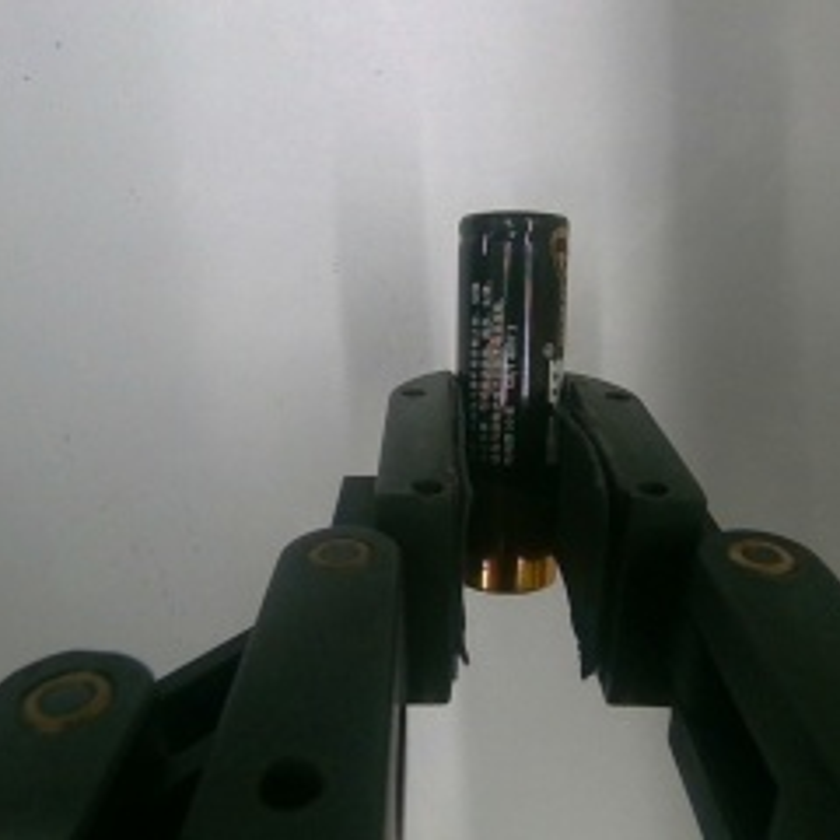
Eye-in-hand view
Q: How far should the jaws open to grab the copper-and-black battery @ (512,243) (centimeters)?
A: 1.2 cm
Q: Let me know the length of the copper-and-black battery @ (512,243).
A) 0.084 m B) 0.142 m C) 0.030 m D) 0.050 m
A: D) 0.050 m
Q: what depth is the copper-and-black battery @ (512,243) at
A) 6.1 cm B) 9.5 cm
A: B) 9.5 cm
